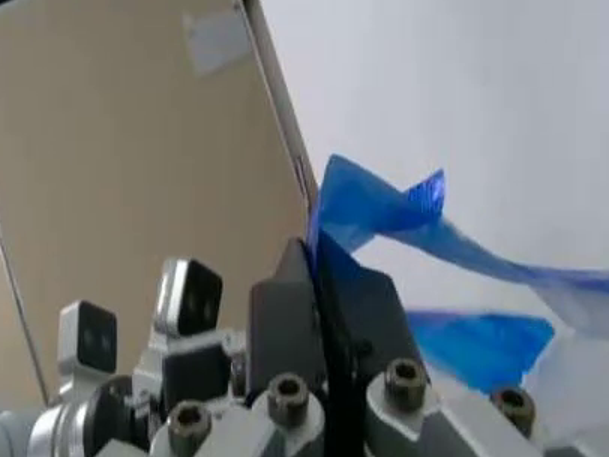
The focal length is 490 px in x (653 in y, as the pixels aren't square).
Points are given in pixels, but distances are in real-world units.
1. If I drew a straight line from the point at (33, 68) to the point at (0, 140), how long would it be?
About 0.28 meters.
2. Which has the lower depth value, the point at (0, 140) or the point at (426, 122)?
Pretty sure it's the point at (426, 122).
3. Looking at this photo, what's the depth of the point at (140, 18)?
It's about 2.14 meters away.
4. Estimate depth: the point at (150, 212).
Close to 2.10 meters.
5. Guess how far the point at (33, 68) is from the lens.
Maybe 2.04 meters.
